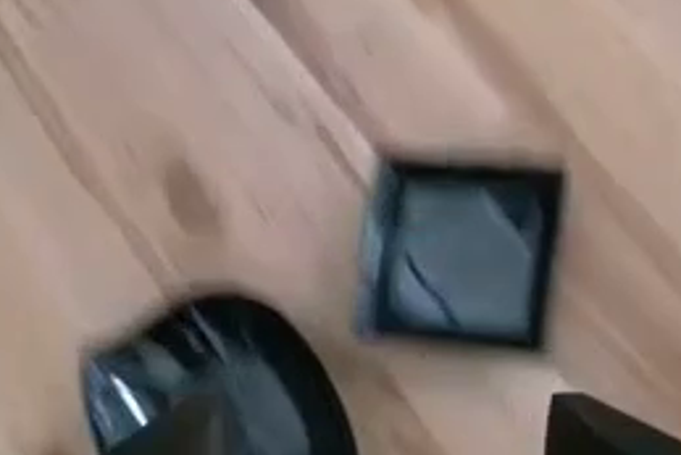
Find the true width of the square plate at (x=461, y=256). Roughly is fine. 60 mm
If I'm looking through this camera, how far away is the square plate at (x=461, y=256)? Roughly is fine. 275 mm
